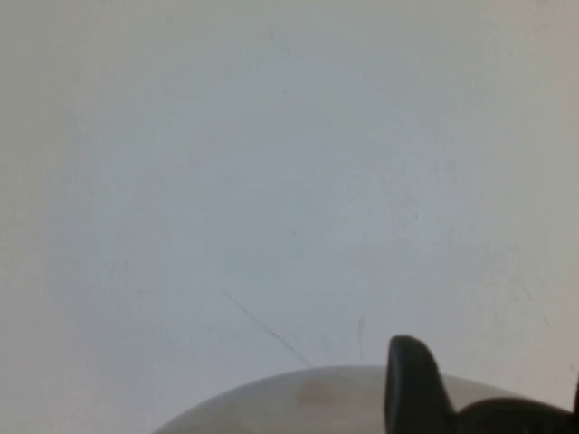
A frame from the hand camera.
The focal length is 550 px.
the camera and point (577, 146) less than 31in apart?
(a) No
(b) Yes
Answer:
(b)
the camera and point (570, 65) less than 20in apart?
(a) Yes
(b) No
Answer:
(a)
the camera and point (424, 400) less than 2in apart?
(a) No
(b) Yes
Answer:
(a)
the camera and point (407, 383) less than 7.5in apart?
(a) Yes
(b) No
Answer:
(a)
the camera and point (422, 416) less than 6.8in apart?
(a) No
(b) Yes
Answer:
(b)
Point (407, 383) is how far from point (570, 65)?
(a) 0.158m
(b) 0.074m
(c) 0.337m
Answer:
(c)
